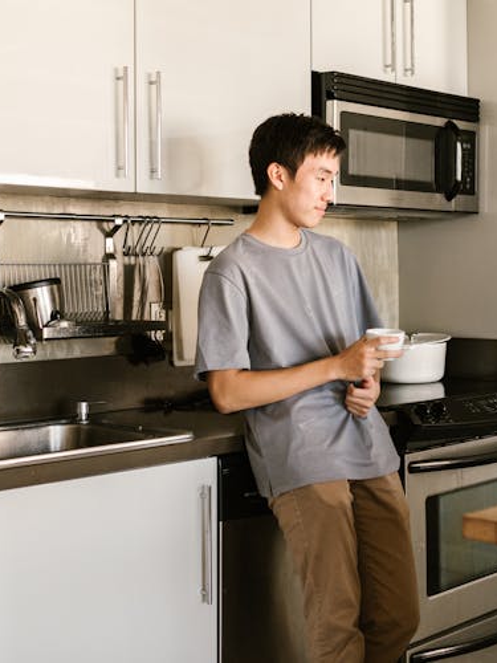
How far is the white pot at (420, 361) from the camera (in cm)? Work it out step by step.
Endpoints: (385, 362), (446, 362)
Physical span ~ 19.5 cm
Span in the image = 446 - 385 = 61 px
Focal length ~ 1020 px
Distance = focal length * physical span / span in the image = 1020 * 19.5 / 61 = 326.1 cm
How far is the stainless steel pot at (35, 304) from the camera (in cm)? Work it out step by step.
Endpoints: (39, 279), (39, 338)
Physical span ~ 14.6 cm
Span in the image = 338 - 279 = 59 px
Distance = focal length * physical span / span in the image = 1020 * 14.6 / 59 = 252.4 cm
